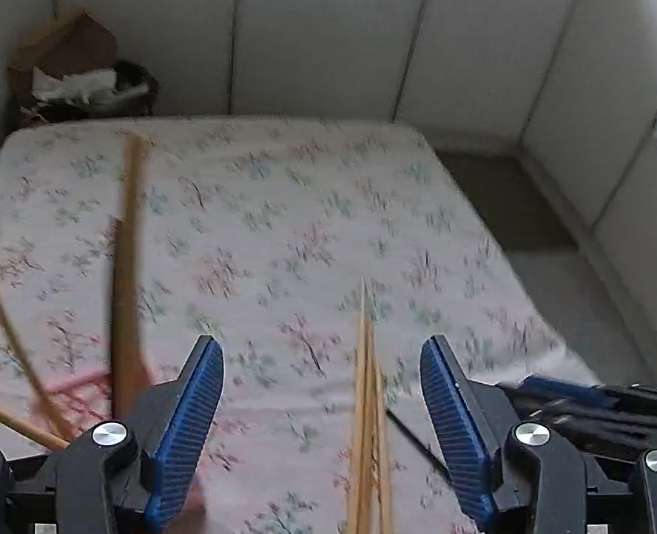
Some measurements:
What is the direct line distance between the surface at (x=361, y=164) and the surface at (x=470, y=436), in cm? 49.5 cm or so.
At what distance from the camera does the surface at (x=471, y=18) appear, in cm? The surface at (x=471, y=18) sits about 89.4 cm away.
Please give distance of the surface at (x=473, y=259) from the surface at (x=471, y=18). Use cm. Estimated: 71.6 cm.
